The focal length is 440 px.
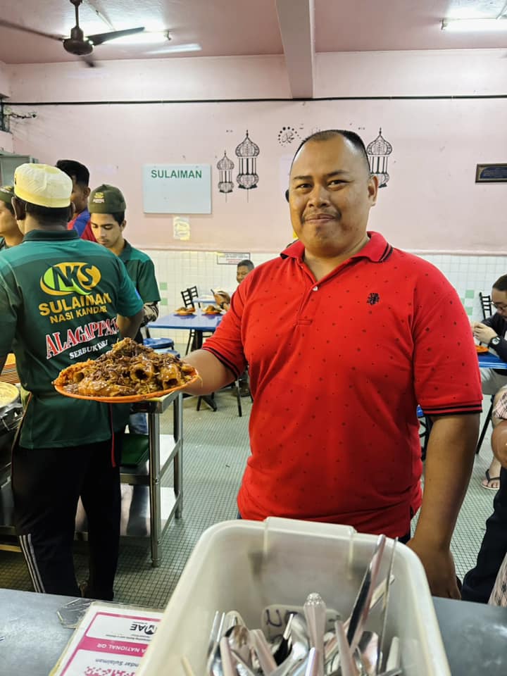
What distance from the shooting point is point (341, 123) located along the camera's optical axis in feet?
19.3

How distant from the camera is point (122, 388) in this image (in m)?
1.06

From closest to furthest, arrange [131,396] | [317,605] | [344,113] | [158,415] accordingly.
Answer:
1. [317,605]
2. [131,396]
3. [158,415]
4. [344,113]

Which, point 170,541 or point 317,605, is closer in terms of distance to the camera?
point 317,605

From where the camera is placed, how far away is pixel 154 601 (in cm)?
194

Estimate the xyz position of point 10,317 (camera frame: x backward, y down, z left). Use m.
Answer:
(-1.46, -0.07, 0.81)

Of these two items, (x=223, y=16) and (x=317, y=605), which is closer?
(x=317, y=605)

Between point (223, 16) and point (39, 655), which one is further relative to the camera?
point (223, 16)

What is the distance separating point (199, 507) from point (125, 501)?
456 mm

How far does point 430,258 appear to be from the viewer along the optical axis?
19.7 ft

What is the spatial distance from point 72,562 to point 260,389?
3.87 feet

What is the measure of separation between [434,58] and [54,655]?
6.89 m

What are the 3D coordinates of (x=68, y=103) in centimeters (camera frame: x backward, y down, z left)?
(-630, -339, 267)

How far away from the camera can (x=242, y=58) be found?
5.86 metres

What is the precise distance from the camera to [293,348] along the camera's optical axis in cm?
108

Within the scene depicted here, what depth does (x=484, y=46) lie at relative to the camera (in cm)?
544

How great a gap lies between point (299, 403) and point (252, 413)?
0.60 feet

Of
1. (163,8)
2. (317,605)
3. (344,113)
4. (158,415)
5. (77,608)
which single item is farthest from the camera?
(344,113)

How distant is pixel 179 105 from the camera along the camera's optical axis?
6090 millimetres

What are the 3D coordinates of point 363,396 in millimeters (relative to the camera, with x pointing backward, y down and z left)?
(-1014, 136, -256)

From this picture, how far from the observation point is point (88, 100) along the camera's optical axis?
6262 millimetres

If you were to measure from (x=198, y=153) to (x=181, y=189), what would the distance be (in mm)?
539

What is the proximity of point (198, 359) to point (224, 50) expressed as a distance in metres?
5.88
